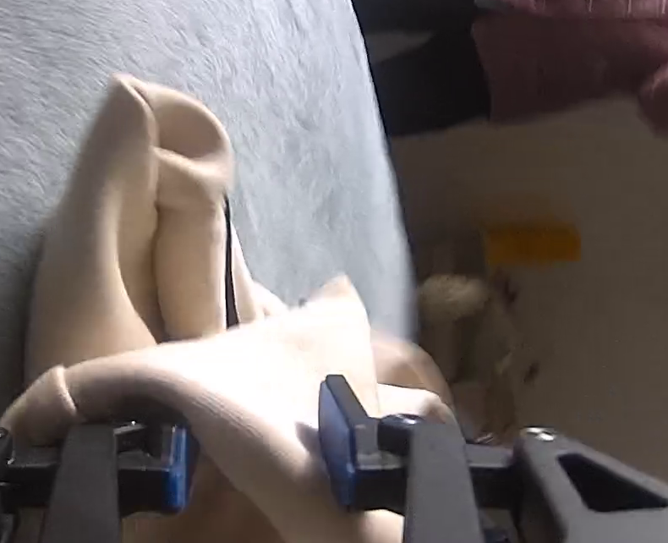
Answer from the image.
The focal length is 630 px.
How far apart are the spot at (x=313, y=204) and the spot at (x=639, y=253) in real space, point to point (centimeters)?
177.5 centimeters.
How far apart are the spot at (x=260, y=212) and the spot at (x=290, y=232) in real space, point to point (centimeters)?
5.2 centimeters.
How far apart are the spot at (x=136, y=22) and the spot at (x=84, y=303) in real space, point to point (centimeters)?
12.7 centimeters.
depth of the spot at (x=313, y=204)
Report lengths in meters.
0.460 meters.
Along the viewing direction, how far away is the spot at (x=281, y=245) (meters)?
0.371 meters.
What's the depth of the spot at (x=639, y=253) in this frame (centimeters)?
191.1 centimeters.
